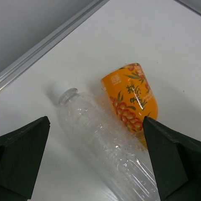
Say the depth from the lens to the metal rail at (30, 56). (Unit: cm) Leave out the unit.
31.0

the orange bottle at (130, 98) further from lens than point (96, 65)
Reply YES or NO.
NO.

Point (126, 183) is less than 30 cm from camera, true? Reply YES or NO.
YES.

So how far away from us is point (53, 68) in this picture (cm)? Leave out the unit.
28.8

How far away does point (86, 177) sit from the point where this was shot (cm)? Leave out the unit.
22.6

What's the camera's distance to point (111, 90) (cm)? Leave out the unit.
22.3

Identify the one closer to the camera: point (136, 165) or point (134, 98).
point (136, 165)

